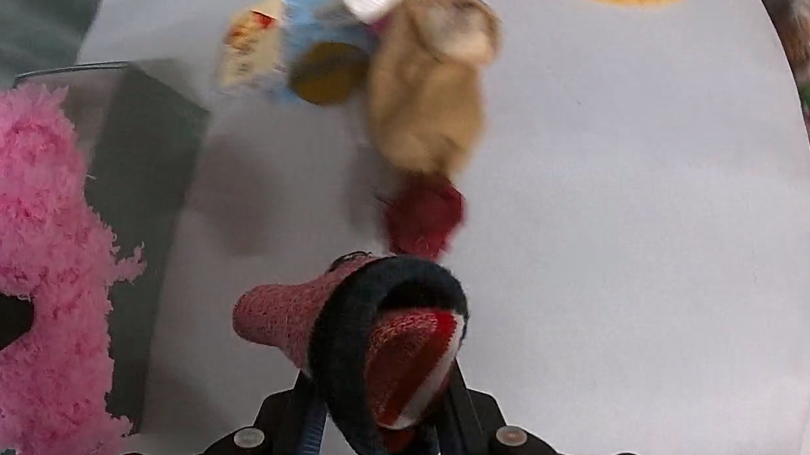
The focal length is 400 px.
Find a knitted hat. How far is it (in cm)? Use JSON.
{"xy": [385, 387], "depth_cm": 8.8}
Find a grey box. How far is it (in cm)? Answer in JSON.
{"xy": [141, 136], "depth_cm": 21.4}
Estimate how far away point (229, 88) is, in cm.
25.6
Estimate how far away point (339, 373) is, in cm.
7.8
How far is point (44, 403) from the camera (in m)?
0.105
